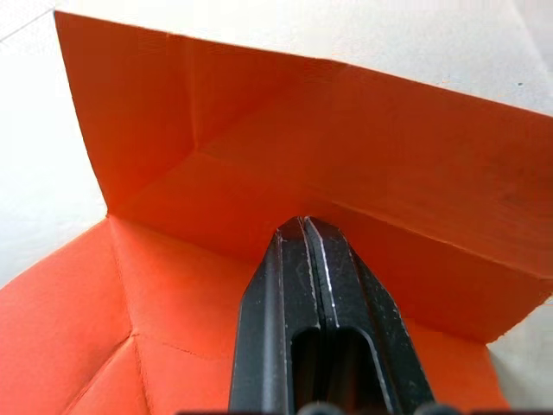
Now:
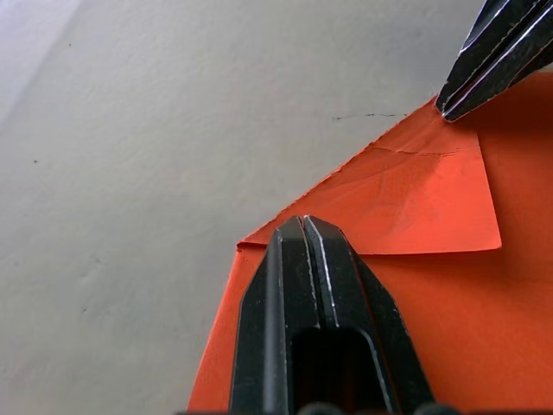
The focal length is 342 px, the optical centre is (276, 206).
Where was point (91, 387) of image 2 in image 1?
out of view
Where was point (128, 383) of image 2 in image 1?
out of view
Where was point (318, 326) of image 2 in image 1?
on the gripper
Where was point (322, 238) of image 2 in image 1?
on the gripper
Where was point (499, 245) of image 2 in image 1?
out of view
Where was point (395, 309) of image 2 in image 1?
on the gripper
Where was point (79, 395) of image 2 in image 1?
out of view
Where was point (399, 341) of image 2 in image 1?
on the gripper
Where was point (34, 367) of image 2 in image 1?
out of view
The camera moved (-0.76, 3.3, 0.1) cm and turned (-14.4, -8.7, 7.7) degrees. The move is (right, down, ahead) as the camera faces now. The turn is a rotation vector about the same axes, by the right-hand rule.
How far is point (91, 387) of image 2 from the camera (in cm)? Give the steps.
Match in image 1: out of view, so can't triangulate
Depth ≈ 9.6 cm
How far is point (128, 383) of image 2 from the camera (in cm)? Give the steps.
Match in image 1: out of view, so can't triangulate
Depth ≈ 9.5 cm
